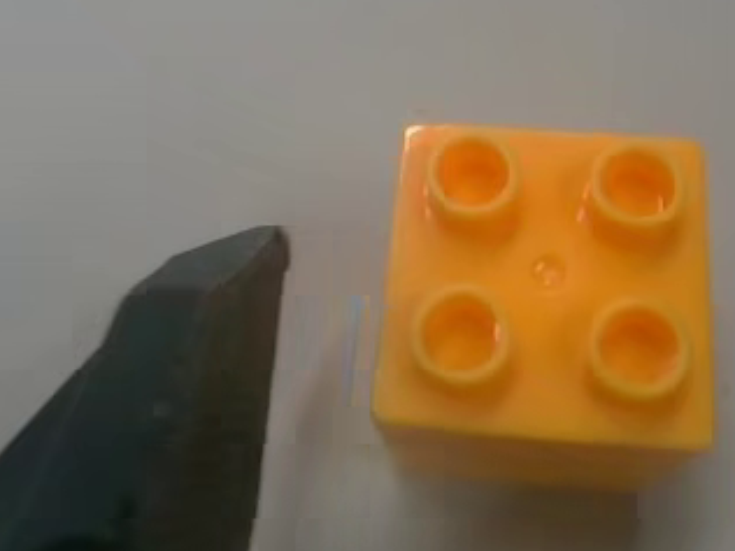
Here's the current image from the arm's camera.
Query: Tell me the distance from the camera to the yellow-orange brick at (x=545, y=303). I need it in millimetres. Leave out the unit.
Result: 89
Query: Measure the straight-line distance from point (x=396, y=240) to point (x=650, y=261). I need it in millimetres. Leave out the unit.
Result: 25
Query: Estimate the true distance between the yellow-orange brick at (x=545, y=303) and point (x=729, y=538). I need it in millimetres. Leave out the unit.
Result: 37
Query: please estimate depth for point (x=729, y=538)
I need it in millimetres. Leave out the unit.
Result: 102
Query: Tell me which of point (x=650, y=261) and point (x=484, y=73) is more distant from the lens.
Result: point (x=484, y=73)
